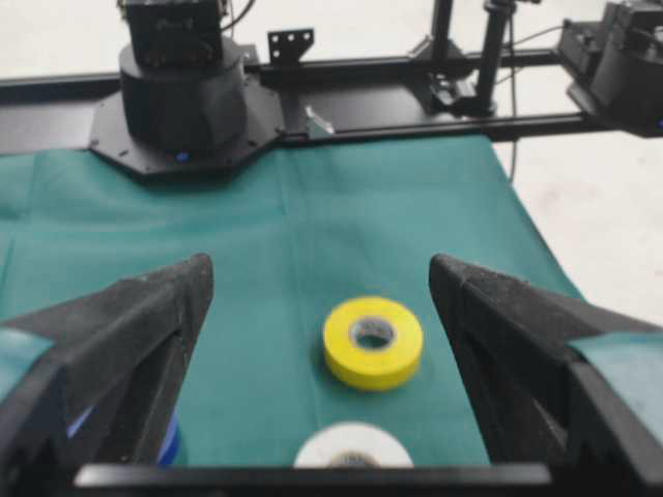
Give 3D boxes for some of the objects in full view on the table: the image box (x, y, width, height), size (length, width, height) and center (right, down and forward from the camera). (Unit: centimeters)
yellow tape roll: [323, 297, 101, 93]; [7.7, 7.2, 1.8]; [3.1, 7.2, 50.1] cm

